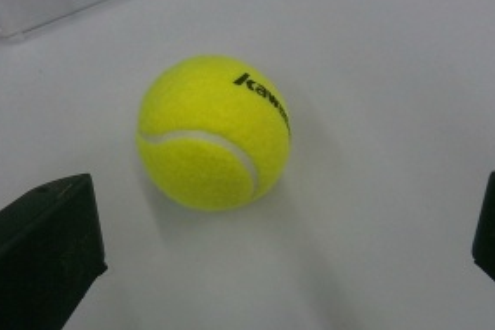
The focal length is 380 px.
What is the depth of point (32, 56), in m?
0.226
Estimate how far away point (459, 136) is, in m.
0.201
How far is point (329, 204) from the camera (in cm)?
19.0
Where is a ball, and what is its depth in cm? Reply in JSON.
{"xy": [212, 131], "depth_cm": 13.5}
